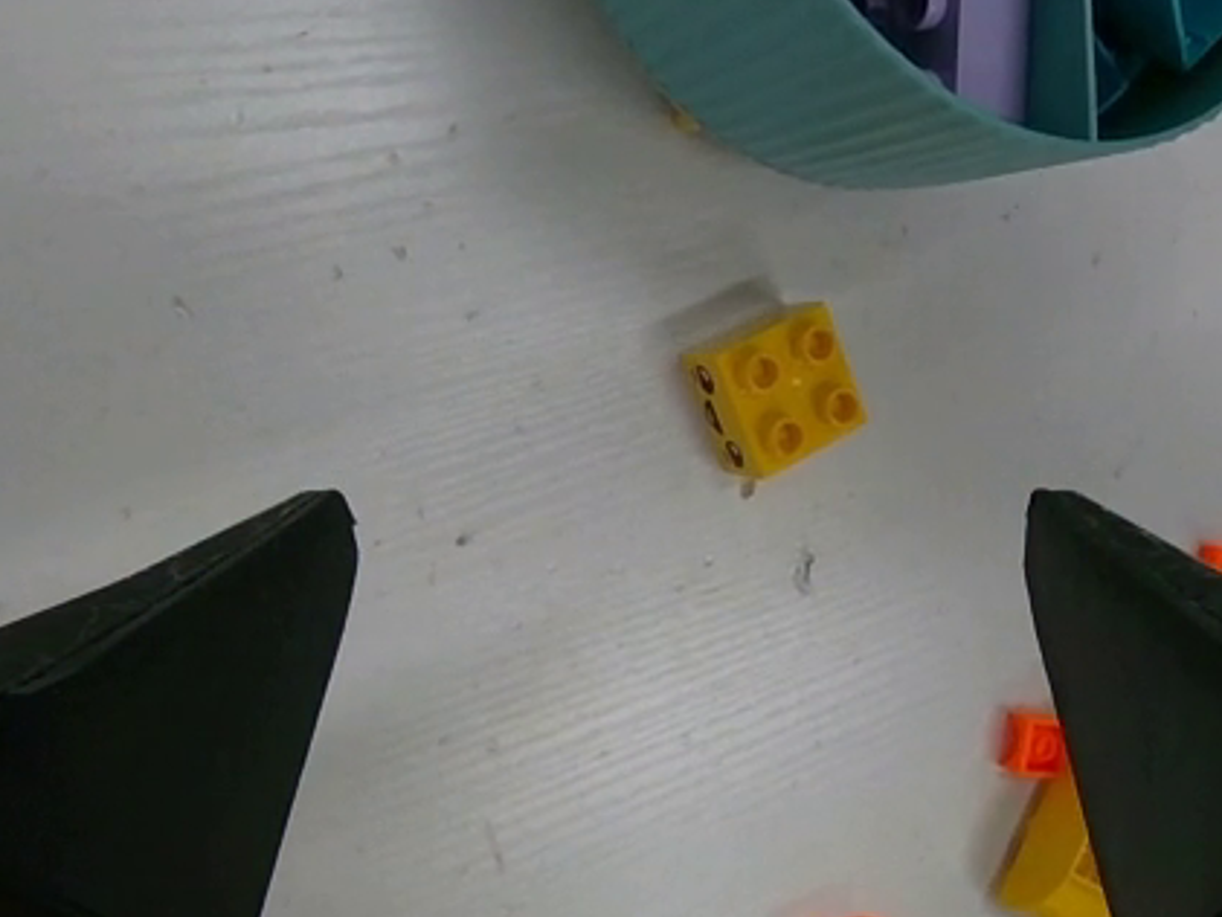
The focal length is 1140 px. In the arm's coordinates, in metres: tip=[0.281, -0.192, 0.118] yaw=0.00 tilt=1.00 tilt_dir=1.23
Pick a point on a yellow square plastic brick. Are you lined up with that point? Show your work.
Yellow square plastic brick: pixel (779, 393)
Where the gripper would land if it went straight down: (473, 481)
Error right in the image: about 0.065 m
Error up in the image: about 0.019 m
Image right, in the arm's axes = (cos(yaw), sin(yaw)) = (cos(0.00), sin(0.00)) = (1.000, 0.000)
Image up, in the arm's axes = (-sin(yaw), cos(yaw)) = (0.000, 1.000)
Move = error right * image right + error up * image up = 0.065 * (1.000, 0.000) + 0.019 * (0.000, 1.000) = (0.065, 0.019) m
New position = tip + move = (0.281, -0.192) + (0.065, 0.019) = (0.346, -0.173) m
Distance to move = sqrt(0.065^2 + 0.019^2) = 0.068 m
Lined up (within 0.02 m)? 0.068 >= 0.02, so no
